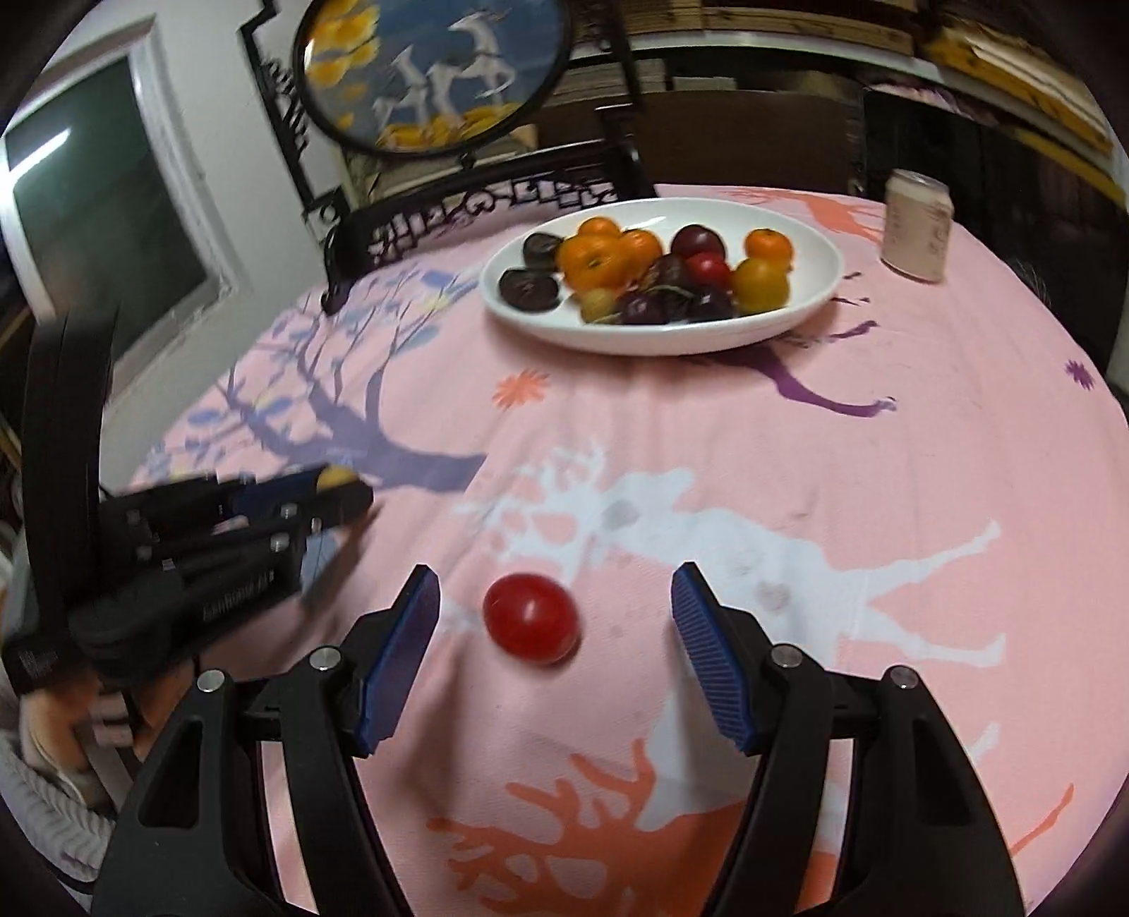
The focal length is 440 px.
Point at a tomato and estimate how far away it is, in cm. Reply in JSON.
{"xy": [762, 288], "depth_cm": 21.1}
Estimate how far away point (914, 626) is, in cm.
10.6
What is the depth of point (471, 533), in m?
0.18
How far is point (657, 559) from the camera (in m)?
0.15
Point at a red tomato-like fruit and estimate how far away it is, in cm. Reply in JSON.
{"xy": [530, 616], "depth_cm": 12.5}
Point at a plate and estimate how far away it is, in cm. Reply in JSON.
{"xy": [817, 271], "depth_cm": 23.8}
